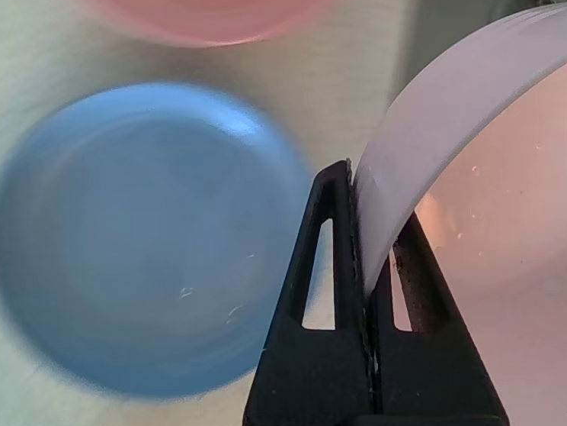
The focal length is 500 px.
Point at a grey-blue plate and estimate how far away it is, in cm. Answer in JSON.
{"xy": [146, 212], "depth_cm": 32.1}
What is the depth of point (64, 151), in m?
0.297
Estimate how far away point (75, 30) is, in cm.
29.2
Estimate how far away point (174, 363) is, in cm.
31.9
